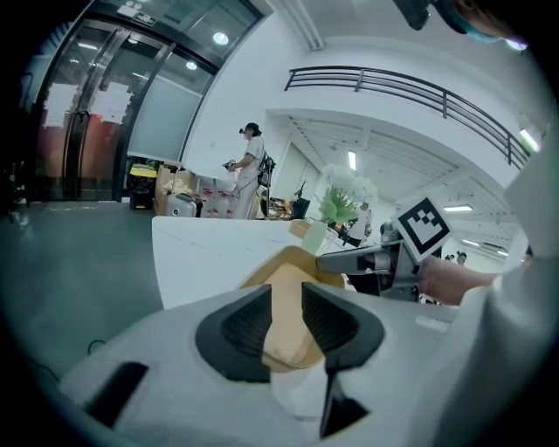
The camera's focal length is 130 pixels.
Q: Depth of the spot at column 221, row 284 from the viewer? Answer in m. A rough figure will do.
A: It's roughly 0.19 m from the lens.
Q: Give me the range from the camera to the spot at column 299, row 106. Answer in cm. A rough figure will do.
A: 197 cm.
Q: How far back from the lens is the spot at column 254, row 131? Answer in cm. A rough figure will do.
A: About 166 cm.
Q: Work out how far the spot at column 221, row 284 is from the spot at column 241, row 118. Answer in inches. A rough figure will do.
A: Estimated: 111 in.
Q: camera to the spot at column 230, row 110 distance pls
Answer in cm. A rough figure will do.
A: 182 cm, roughly.
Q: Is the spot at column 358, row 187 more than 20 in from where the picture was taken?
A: no
